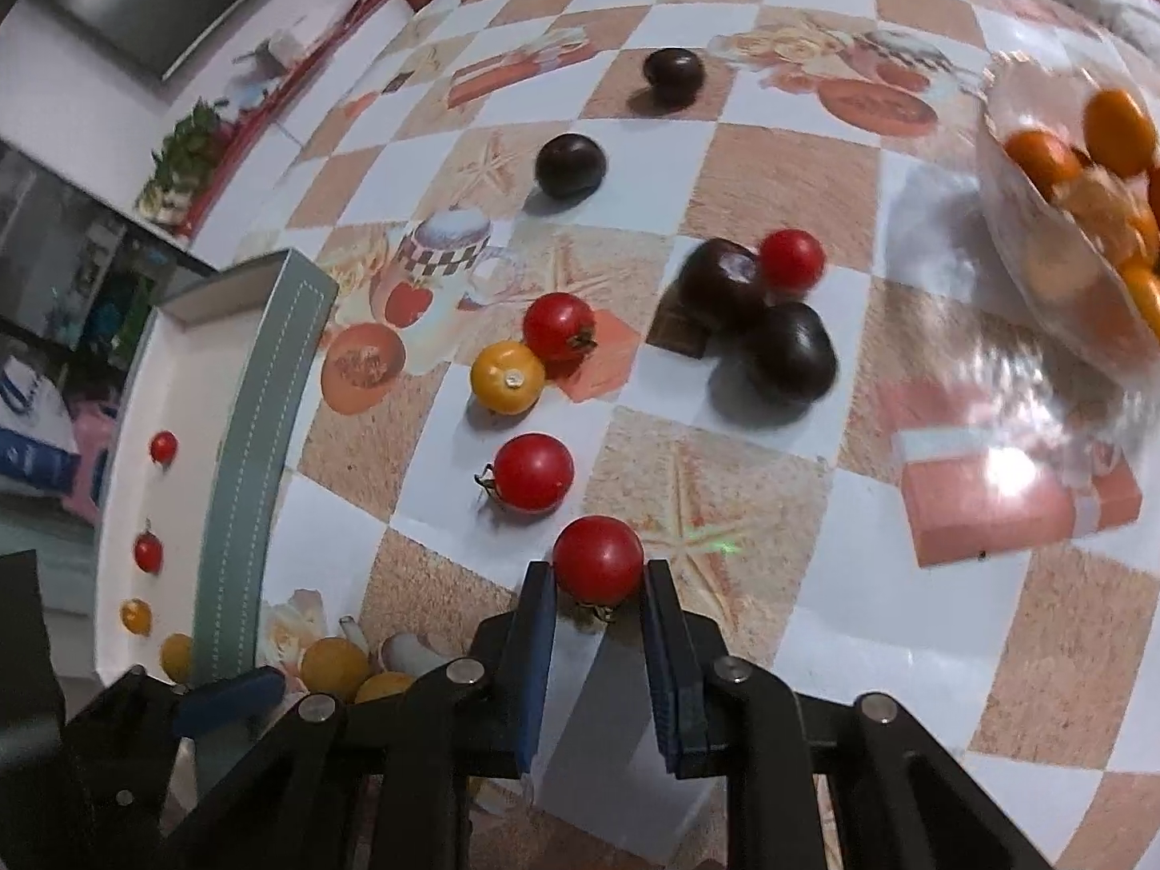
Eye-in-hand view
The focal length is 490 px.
Input: How far back from the lens is the tan round fruit at pixel 373,685 in mm?
Output: 125
Input: What would you say the width of the red tomato at pixel 599,559 is in mm?
Output: 22
Input: Estimate how far from the lens the brownish-yellow fruit at pixel 333,664 is. Use mm.
Output: 134
